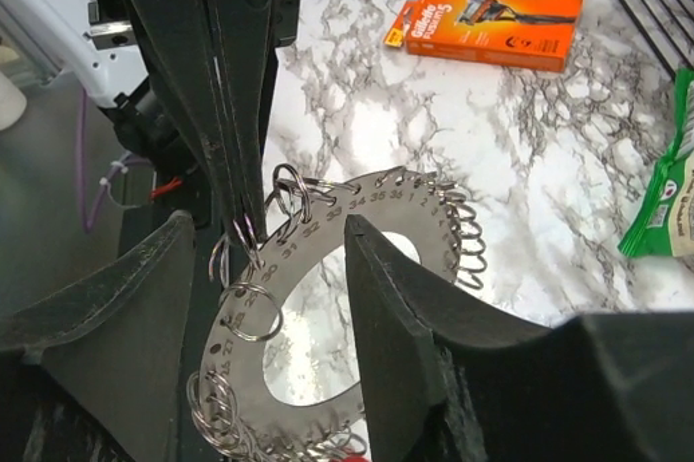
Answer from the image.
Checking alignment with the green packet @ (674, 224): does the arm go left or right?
Right, judging by the image.
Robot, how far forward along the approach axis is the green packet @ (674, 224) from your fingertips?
Roughly 0.132 m ahead of the tips.
